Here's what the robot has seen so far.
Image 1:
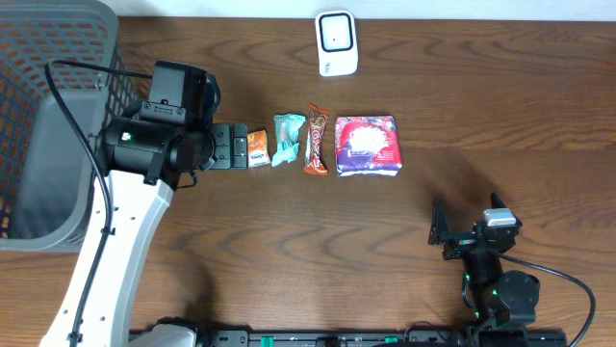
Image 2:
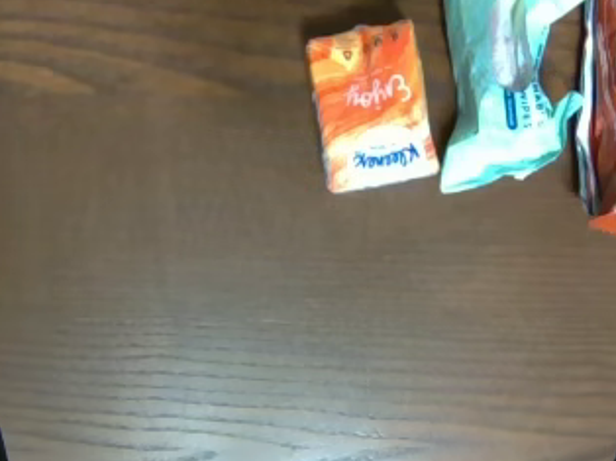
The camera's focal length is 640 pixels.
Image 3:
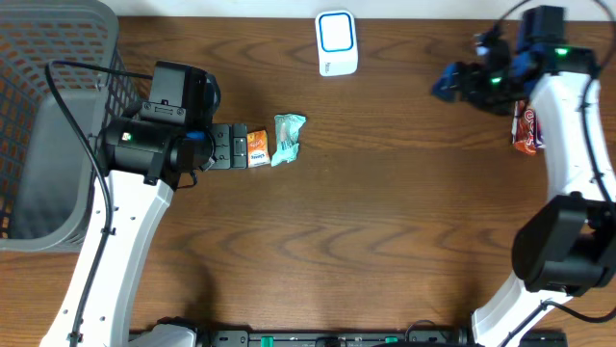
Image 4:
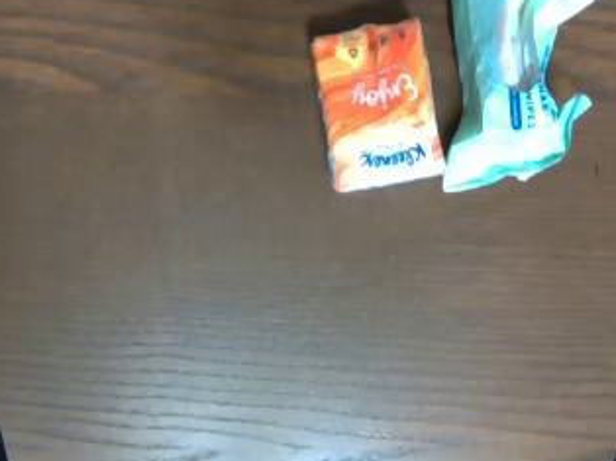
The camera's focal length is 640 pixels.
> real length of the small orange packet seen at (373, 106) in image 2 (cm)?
7.6 cm
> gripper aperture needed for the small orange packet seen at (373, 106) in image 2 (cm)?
5.1 cm
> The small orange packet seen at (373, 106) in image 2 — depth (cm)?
29.1 cm
